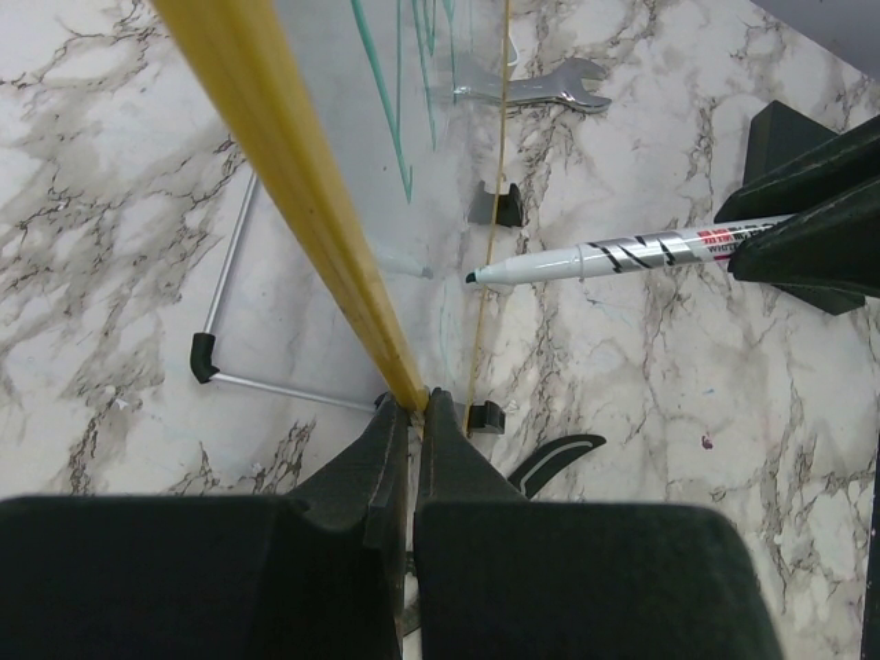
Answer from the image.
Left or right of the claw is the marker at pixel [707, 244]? right
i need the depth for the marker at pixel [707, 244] 14.5 centimeters
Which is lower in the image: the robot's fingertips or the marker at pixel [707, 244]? the robot's fingertips
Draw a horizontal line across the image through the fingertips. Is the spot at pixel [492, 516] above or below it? below
